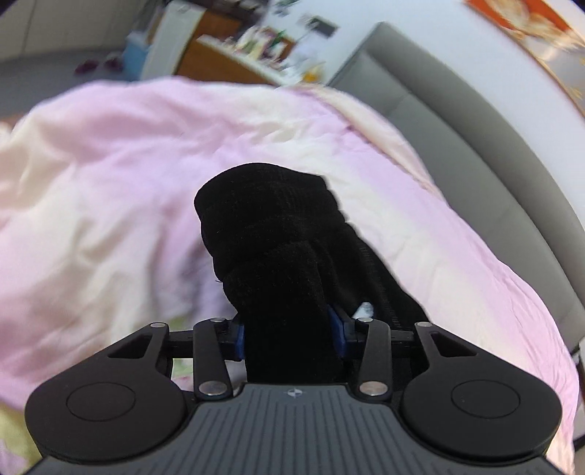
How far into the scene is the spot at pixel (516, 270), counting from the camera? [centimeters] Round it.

Its depth is about 85 centimeters.

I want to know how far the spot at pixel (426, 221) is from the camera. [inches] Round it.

Maybe 24 inches.

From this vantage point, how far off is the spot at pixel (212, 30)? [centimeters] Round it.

119 centimeters from the camera.

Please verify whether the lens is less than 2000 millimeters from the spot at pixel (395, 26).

yes

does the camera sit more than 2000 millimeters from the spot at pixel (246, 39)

no

